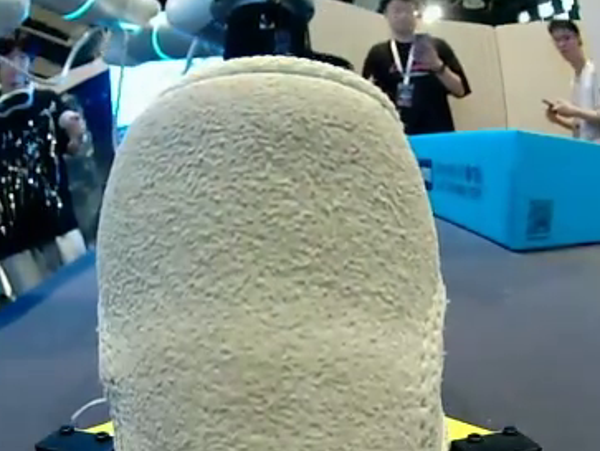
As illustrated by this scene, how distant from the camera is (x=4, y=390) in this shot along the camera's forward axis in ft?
0.517

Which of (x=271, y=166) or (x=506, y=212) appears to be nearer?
(x=271, y=166)

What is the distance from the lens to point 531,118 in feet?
6.508

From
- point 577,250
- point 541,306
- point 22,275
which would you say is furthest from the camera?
point 22,275

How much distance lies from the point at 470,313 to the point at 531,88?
2492 mm

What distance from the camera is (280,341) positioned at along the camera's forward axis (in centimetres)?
5.0

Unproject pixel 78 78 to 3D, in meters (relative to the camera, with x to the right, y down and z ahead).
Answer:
(-1.587, -1.166, 2.034)

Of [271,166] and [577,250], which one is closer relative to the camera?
[271,166]

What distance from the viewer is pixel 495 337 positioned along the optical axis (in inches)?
7.47

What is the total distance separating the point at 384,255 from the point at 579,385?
0.564ft

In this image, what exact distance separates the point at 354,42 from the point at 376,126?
2.154 meters

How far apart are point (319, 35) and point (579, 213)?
181.3 centimetres

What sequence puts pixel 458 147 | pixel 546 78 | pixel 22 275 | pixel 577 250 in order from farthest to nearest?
pixel 546 78, pixel 22 275, pixel 458 147, pixel 577 250

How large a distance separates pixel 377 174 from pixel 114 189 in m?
0.050

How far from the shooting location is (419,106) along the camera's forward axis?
1671mm

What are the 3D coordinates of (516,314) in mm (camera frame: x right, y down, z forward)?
(159, 58, 214)

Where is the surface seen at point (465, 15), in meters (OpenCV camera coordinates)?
(1.783, -2.393, 3.019)

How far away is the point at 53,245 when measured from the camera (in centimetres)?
115.8

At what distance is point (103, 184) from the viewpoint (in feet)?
6.831

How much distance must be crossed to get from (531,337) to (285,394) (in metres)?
0.209

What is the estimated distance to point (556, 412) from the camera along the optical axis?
0.378ft

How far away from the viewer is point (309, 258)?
54mm

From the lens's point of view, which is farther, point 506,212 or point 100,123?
point 100,123
